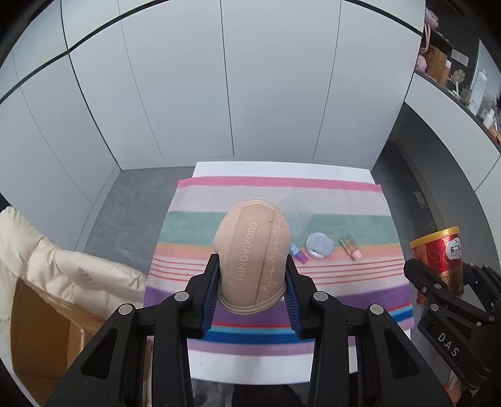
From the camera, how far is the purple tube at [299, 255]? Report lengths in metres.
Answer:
0.369 metres
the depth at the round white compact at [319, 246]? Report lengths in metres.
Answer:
0.366 metres
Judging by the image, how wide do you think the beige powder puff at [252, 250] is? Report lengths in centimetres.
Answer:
4.1 centimetres
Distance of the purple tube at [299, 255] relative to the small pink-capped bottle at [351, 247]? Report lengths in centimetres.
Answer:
12.6 centimetres
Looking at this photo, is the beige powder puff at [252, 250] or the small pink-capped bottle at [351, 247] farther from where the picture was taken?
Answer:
the small pink-capped bottle
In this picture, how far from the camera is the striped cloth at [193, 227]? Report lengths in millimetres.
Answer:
424 millimetres
